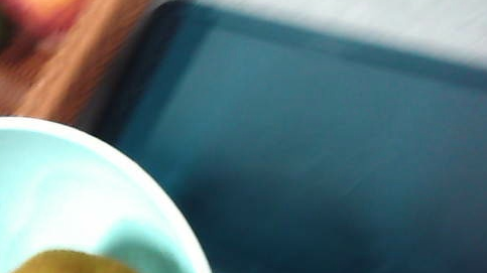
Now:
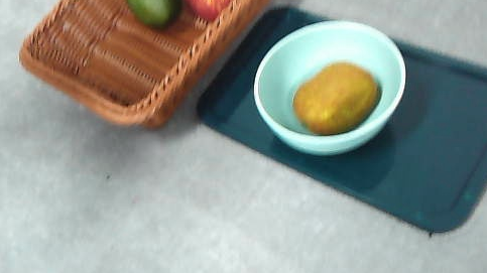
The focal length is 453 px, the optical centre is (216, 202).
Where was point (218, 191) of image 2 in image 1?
out of view
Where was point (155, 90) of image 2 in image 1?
out of view
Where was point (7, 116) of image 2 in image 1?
out of view
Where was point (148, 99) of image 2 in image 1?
out of view
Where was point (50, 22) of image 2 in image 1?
out of view
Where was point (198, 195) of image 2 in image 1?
out of view
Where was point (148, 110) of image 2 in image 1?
out of view
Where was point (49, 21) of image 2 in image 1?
out of view
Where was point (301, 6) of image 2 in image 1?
out of view
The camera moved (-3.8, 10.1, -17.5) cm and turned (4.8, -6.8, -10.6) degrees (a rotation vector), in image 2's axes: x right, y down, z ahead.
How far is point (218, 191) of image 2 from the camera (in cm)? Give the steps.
In image 1: out of view, so can't triangulate
Depth: about 42.3 cm
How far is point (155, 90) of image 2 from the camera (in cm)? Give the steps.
In image 1: out of view, so can't triangulate
Depth: about 40.9 cm
